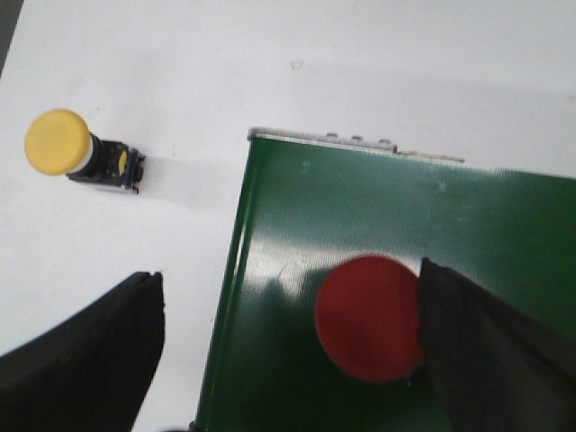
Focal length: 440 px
Comparing the yellow button at column 58, row 141 with the red button at column 366, row 310, the nearer to the camera is the red button.
Side to side, the width of the yellow button at column 58, row 141 is about 39 millimetres.
